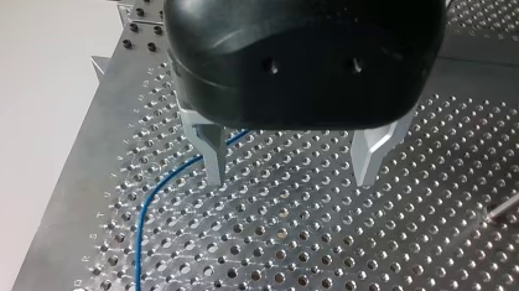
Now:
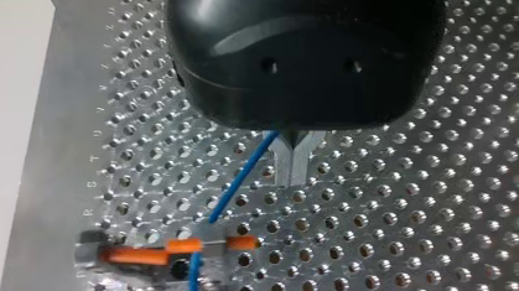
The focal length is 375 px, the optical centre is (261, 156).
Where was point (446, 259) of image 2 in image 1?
out of view
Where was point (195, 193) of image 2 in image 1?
[178, 235]
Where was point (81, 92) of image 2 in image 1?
[108, 140]
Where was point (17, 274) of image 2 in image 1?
out of view
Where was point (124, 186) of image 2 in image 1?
[124, 220]
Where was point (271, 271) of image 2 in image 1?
out of view
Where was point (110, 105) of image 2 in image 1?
[128, 154]
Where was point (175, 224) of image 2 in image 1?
[156, 258]
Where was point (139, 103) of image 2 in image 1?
[151, 156]
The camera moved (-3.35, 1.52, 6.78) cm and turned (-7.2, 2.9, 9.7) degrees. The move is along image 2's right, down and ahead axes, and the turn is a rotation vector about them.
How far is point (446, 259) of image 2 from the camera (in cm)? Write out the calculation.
Match in image 1: out of view, so can't triangulate
Depth ≈ 24.4 cm
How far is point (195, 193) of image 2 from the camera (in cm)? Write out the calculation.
Match in image 1: (178, 235)
Lens distortion: small
Corrected for the turn = (178, 235) rotated by (7.2, -2.9, -9.7) degrees = (170, 202)
Shift in x = 170 - 195 = -25 px
Pixels from centre = 170 - 261 = -91 px
Depth = (focal length × move right - pixels from centre × move ahead) / shift = (375 × (-3.35) - (-91) × 6.78) / (-25) = (-1256.25 - (-616.98)) / (-25) = -639.27 / (-25) = 25.6 cm
